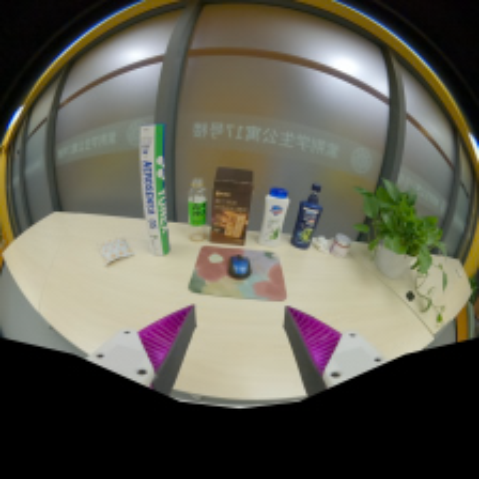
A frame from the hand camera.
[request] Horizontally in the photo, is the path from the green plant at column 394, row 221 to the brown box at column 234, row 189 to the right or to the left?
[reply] left
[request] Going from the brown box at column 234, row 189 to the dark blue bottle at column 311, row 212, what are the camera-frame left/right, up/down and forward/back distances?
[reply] right by 252 millimeters, down by 59 millimeters, forward by 51 millimeters
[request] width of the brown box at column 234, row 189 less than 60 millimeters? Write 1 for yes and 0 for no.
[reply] 0
